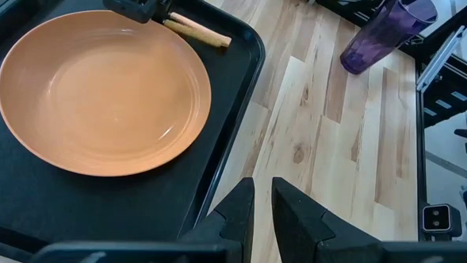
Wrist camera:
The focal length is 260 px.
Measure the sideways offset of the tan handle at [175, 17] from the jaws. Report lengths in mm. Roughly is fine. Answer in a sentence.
To be in line with the tan handle at [175, 17], the fingertips should slide 125 mm to the left.
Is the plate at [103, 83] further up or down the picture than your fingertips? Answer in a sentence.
The plate at [103, 83] is further up in the picture.
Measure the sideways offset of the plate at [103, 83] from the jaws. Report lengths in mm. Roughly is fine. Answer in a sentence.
To be in line with the plate, the fingertips should slide 206 mm to the left.
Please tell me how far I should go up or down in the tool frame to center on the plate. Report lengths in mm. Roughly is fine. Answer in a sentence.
The up/down offset of the plate from the tool axis, in the gripper's own frame, is 14 mm up.
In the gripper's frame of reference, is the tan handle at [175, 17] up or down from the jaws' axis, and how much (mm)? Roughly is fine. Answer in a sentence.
The up/down move of the end effector in its own frame that lines it up with the tan handle at [175, 17] is 112 mm up.
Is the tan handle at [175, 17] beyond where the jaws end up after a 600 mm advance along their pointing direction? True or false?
false
